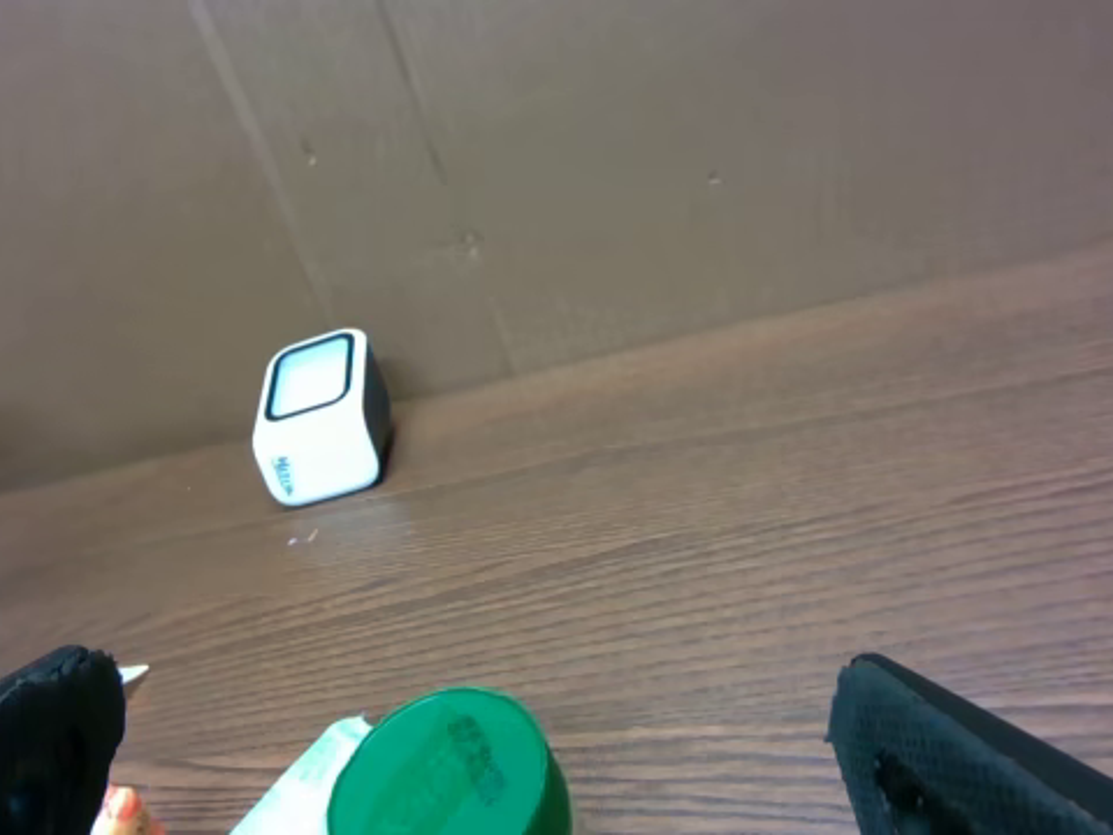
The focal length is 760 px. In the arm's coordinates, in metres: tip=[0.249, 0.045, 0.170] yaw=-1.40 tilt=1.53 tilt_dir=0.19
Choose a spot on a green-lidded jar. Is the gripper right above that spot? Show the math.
Green-lidded jar: at (450, 773)
Spot straight below the gripper: below the image
Error right in the image: about -0.043 m
Error up in the image: about 0.071 m
Image right, in the arm's axes = (cos(yaw), sin(yaw)) = (cos(-1.40), sin(-1.40)) = (0.170, -0.985)
Image up, in the arm's axes = (-sin(yaw), cos(yaw)) = (0.985, 0.170)
Move = error right * image right + error up * image up = -0.043 * (0.170, -0.985) + 0.071 * (0.985, 0.170) = (0.063, 0.054) m
Target = tip + move = (0.249, 0.045) + (0.063, 0.054) = (0.312, 0.099) m
Length of the move = sqrt(0.063^2 + 0.054^2) = 0.083 m
Lined up (within 0.02 m)? 0.083 >= 0.02, so no
